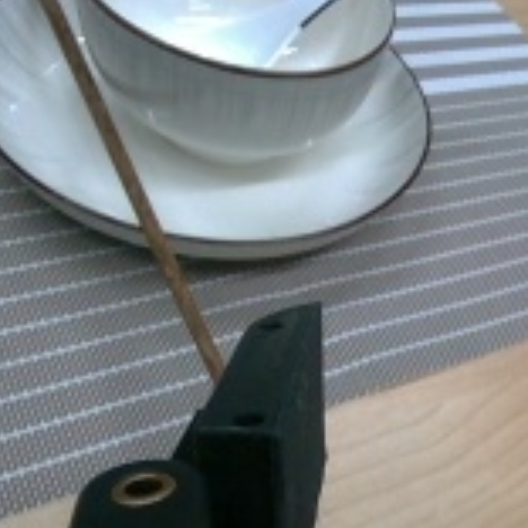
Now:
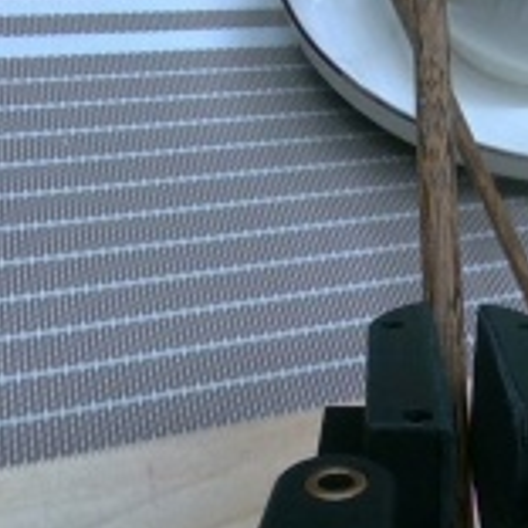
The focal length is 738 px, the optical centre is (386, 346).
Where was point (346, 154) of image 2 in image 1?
[53, 252]
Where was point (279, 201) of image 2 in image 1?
out of view
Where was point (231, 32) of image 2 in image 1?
out of view
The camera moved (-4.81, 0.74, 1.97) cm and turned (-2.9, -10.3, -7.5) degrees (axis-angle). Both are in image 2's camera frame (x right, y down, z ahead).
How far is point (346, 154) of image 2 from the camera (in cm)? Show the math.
Same point in image 1: (53, 252)
Lens distortion: small
Corrected for the turn = (53, 252) rotated by (2.9, 10.3, 7.5) degrees = (216, 188)
Shift in x = 216 - 346 = -130 px
Pixels from centre = 216 - 386 = -170 px
Depth = (focal length × move right - pixels from centre × move ahead) / shift = (738 × (-4.81) - (-170) × 1.97) / (-130) = (-3549.78 - (-334.9)) / (-130) = -3214.88 / (-130) = 24.7 cm
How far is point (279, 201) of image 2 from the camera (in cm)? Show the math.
Same point in image 1: out of view, so can't triangulate
Estimated depth ≈ 24.2 cm
